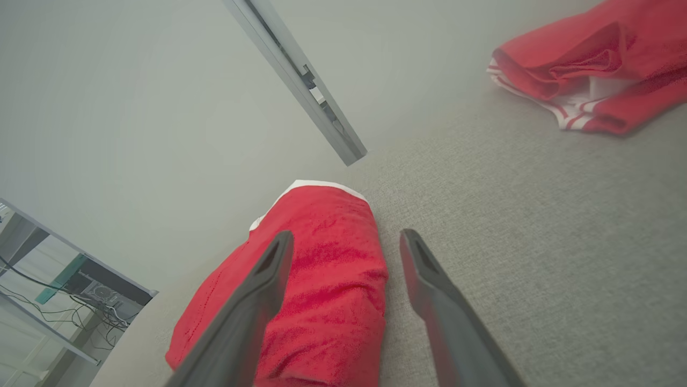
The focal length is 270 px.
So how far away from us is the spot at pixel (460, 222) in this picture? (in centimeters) 19.5 cm
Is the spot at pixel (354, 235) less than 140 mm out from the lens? no
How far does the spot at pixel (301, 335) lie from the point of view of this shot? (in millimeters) 140 mm
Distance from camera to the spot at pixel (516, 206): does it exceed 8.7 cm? yes
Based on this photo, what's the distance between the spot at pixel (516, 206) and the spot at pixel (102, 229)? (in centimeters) 113.2 cm
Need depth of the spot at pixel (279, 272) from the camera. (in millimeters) 86 mm
